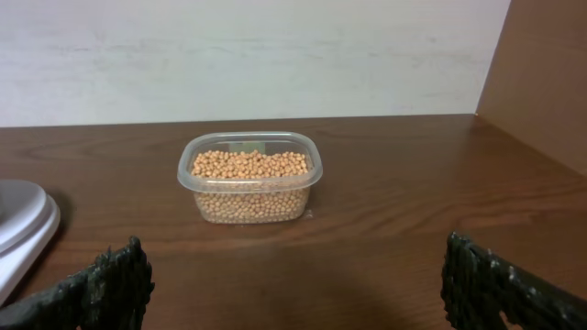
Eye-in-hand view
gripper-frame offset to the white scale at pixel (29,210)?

left by 273 millimetres / down by 101 millimetres / forward by 185 millimetres

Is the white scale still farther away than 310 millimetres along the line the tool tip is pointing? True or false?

false

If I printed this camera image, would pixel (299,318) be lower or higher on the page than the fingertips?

lower

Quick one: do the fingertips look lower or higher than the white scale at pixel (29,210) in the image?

lower

